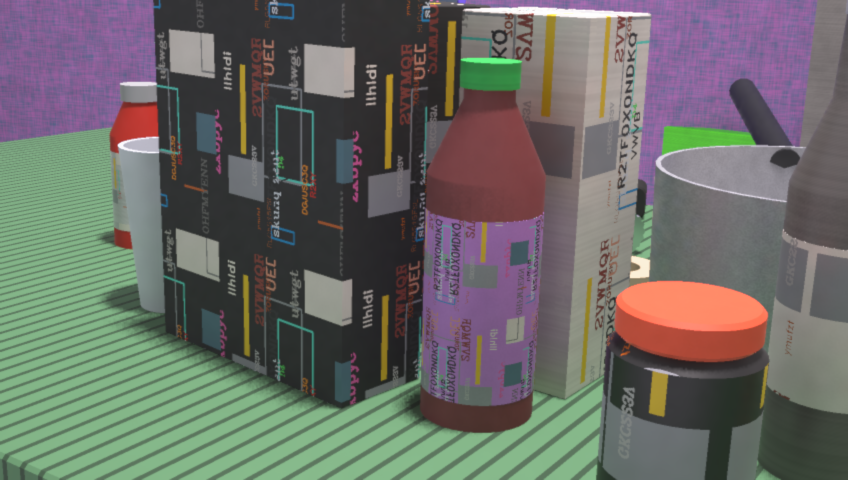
Prompt: How far is the jar at pixel (683, 384) from where the picture was taken?
A) 392 mm
B) 182 mm
Response: A

Prompt: Tell me the distance between the camera and the spot at (565, 430).
A) 200 mm
B) 534 mm
C) 873 mm
D) 327 mm
Response: B

Prompt: The bottle at pixel (482, 259) is how far from the camera?
A) 165 mm
B) 505 mm
C) 95 mm
D) 289 mm
Response: B

